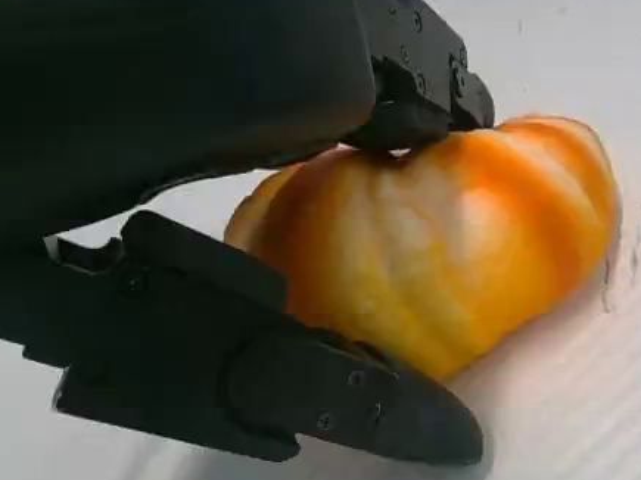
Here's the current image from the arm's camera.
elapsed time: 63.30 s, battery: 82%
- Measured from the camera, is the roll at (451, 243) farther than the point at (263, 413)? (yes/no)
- Yes
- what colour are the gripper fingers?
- black
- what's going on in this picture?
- a black gripper is closing around a shiny orange and yellow object that looks like a bread roll, on a whitish surface.
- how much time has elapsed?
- 63.30 s have elapsed.
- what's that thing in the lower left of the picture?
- it's one of the gripper's jaws, with small screws in it.
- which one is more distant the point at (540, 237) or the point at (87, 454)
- The point at (87, 454) is farther.
